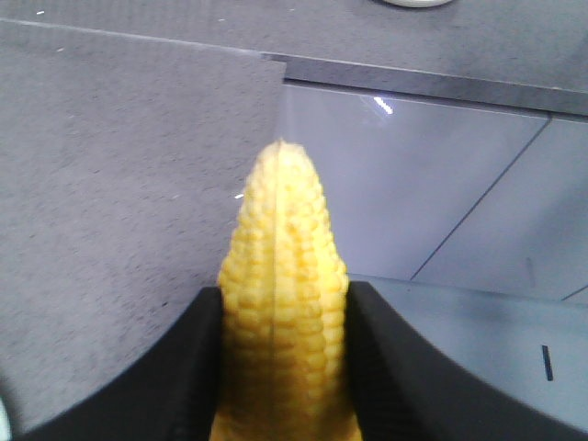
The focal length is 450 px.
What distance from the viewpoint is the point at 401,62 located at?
1.997 feet

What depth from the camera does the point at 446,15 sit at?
65.4 cm

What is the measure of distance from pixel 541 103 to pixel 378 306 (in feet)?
2.264

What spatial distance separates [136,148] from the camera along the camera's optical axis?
51.2cm

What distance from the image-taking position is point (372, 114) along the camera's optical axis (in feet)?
2.366

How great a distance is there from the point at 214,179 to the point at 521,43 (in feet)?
1.537

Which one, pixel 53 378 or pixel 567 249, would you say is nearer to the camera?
pixel 53 378

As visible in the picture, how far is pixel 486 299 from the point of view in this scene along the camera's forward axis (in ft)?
4.382

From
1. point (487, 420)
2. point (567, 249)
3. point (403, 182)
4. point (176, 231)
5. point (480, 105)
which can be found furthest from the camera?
point (567, 249)

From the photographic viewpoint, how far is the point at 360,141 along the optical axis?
2.568 ft

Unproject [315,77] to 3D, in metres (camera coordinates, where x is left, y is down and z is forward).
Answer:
(-0.046, -0.175, 0.662)

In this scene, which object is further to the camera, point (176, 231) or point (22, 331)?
point (176, 231)

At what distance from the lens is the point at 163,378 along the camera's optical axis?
76mm

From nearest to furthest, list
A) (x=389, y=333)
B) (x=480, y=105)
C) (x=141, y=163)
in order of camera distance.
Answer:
(x=389, y=333) → (x=141, y=163) → (x=480, y=105)

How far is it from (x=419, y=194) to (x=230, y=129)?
499 mm

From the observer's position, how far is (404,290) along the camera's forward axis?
52.06 inches

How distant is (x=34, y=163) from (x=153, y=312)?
22.1cm

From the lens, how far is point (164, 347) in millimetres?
87

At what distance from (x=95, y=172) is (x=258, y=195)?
16.70 inches

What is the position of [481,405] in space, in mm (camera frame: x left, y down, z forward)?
(-28, 30, 66)

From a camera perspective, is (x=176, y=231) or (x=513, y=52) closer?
(x=176, y=231)

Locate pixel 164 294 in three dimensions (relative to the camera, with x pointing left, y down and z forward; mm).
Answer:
(110, 89, 423)
